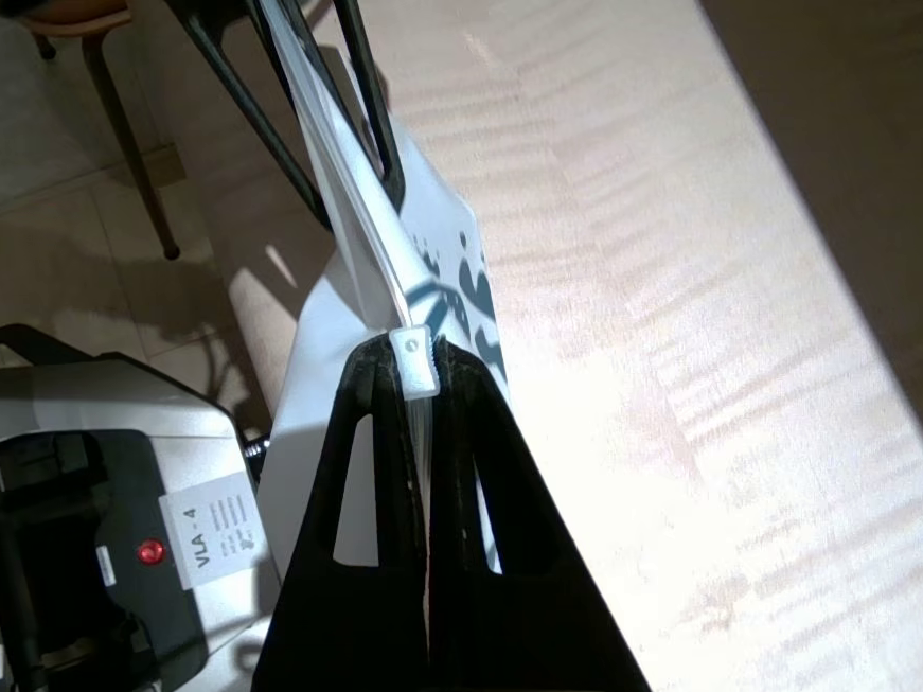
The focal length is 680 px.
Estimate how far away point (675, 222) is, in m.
0.253
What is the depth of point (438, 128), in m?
0.258
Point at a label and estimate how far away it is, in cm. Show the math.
Location: (218, 544)
Edge pixels: (200, 485), (228, 575)
Apparent span = sqrt((228 - 200)^2 + (575 - 485)^2) = 94 px
Actual span ≈ 10.0 cm
Distance = focal length * actual span / apparent span = 680 * 10.0 / 94 = 72.3 cm
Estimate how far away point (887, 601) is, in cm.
22.9
